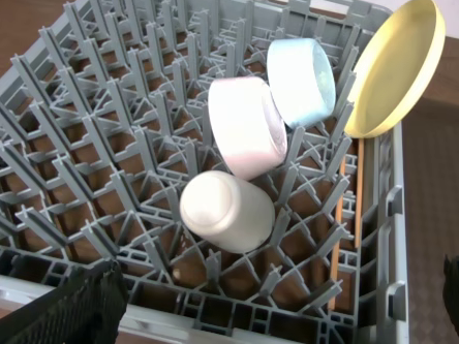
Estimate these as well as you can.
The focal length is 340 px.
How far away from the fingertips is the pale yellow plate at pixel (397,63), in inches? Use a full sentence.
The pale yellow plate lies roughly 15.8 inches from the fingertips.
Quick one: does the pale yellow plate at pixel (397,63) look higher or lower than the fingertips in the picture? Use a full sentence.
The pale yellow plate at pixel (397,63) is higher in the picture.
